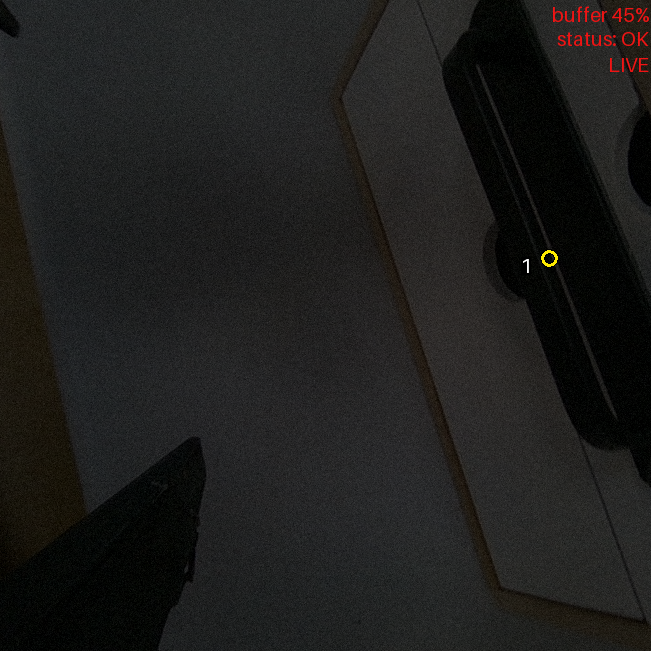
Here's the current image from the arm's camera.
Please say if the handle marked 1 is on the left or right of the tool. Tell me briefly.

The answer is right.

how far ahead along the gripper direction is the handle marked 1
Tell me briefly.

9.6 centimeters ahead.

